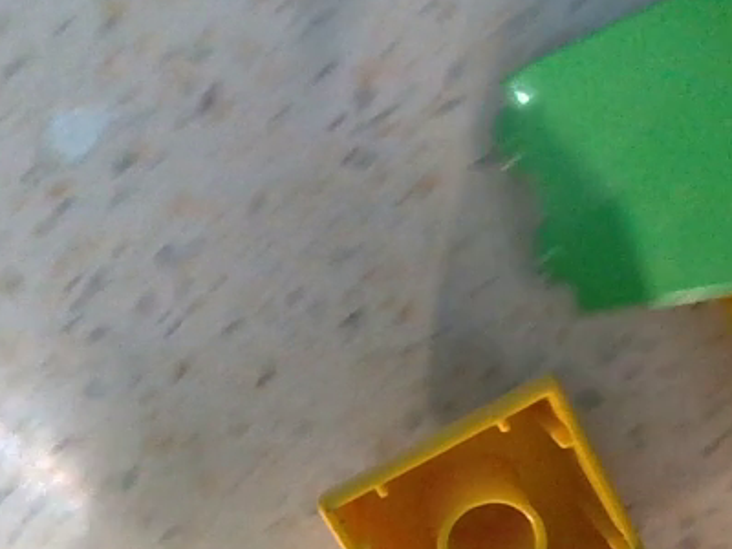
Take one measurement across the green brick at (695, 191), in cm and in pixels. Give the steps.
Physical span ≈ 3.1 cm
Edge pixels: (651, 8), (721, 296)
Span in pixels = √((721 − 651)² + (296 − 8)²) = 296 px
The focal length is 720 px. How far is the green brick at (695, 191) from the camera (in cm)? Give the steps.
Depth = focal length × physical span ÷ span in pixels = 720 × 3.1 ÷ 296 = 7.5 cm
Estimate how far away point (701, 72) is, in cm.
7.0
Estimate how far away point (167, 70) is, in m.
0.097
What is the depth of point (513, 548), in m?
0.088
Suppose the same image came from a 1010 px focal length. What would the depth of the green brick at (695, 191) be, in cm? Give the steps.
Depth = focal length × physical span ÷ span in pixels = 1010 × 3.1 ÷ 296 = 10.6 cm
